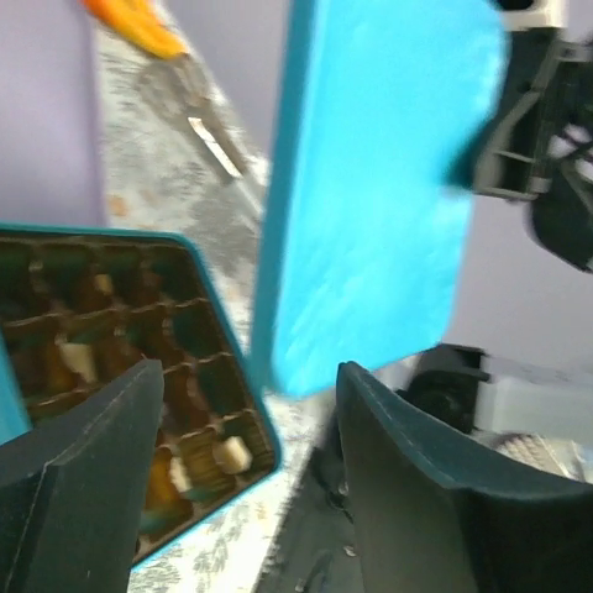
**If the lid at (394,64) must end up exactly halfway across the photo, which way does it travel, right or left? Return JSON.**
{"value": "left"}

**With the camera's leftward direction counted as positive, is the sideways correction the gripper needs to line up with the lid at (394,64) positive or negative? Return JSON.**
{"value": "negative"}

